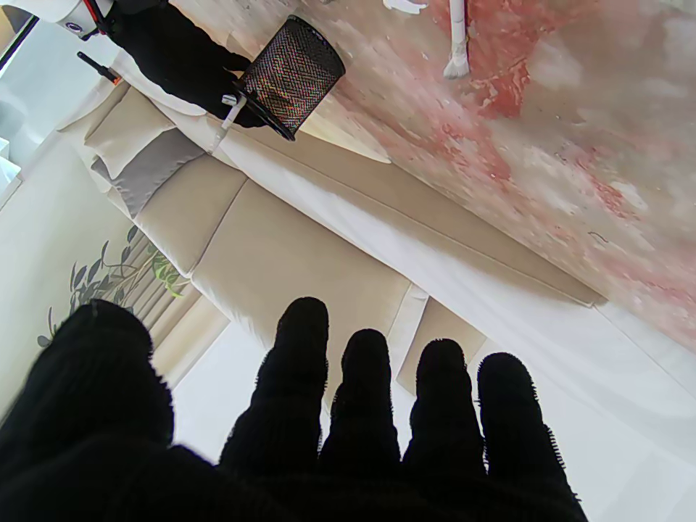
Between the surface at (594, 178) and the surface at (595, 56), the more distant from the lens is the surface at (594, 178).
The estimated depth of the surface at (65, 90) from the camera is 1828 millimeters.
Comparing the surface at (677, 148) and the surface at (386, 326), the smaller distance from the camera belongs to the surface at (677, 148).
The depth of the surface at (385, 101) is 426 millimeters.
